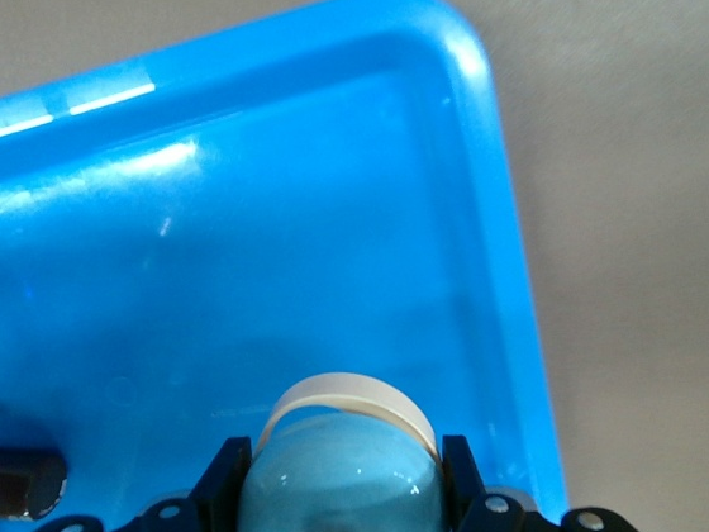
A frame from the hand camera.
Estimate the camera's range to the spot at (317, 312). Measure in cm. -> Estimated at 22.4 centimeters.
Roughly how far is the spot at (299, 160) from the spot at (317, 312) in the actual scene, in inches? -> That's roughly 2.7 inches.
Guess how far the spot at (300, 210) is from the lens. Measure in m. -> 0.213 meters, roughly.
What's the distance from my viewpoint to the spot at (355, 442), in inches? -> 4.9 inches, roughly.
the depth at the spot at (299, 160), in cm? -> The depth is 20.7 centimeters.
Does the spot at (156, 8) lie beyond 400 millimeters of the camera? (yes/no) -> no
